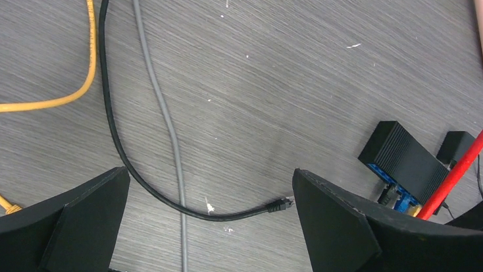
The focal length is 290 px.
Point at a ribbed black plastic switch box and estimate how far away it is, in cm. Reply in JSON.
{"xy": [394, 155], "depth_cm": 37.6}
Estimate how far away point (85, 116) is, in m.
0.30
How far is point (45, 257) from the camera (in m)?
0.08
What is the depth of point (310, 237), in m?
0.12
